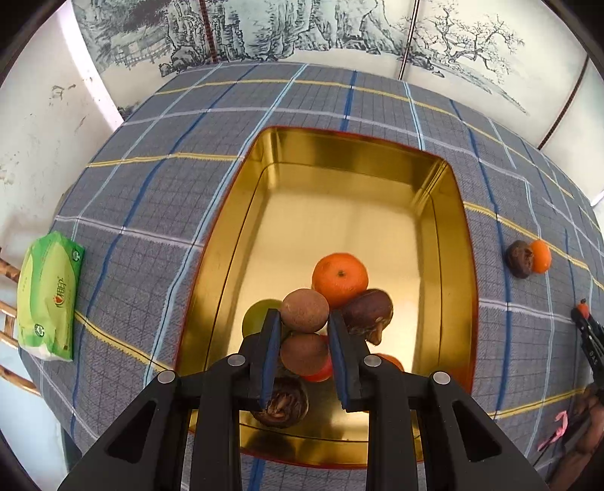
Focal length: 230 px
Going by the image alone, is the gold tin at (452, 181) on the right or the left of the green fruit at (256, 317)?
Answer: right
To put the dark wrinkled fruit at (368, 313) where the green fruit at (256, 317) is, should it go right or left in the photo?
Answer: left
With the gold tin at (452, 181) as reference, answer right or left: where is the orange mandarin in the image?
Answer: left
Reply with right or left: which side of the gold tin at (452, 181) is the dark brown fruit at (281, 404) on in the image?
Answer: left
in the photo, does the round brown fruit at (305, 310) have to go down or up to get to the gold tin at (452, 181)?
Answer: up
